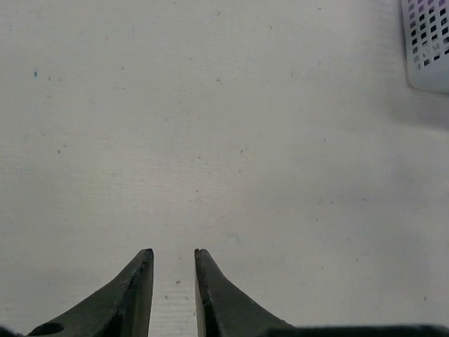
<question>Is the basket at (436, 6) leftwards compared to the claw?
[1] No
[2] Yes</question>
<answer>[1] No</answer>
<question>What distance along the pointing axis separates the jaws from the basket at (436, 6)?
[1] 48.0 centimeters
[2] 31.6 centimeters
[3] 72.9 centimeters
[4] 110.7 centimeters</question>
<answer>[2] 31.6 centimeters</answer>
